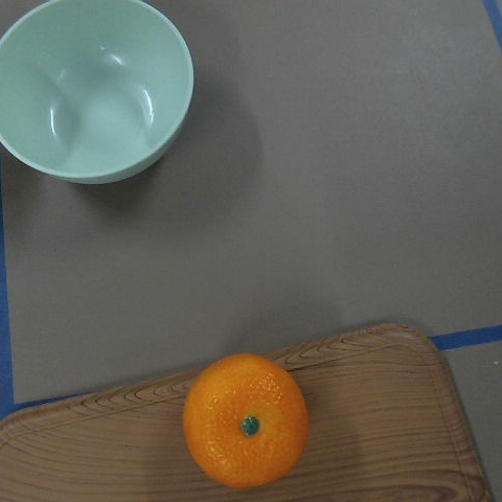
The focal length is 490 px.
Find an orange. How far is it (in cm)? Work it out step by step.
Pixel: (244, 410)
Edges: (184, 435), (304, 405)
Size in pixels = √((304 − 184)² + (435 − 405)²) = 124 px
Actual size ≈ 6.5 cm
Distance = focal length × actual size ÷ size in pixels = 490 × 6.5 ÷ 124 = 25.7 cm
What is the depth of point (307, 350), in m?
0.31
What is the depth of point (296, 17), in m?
0.38
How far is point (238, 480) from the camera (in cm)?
24.9
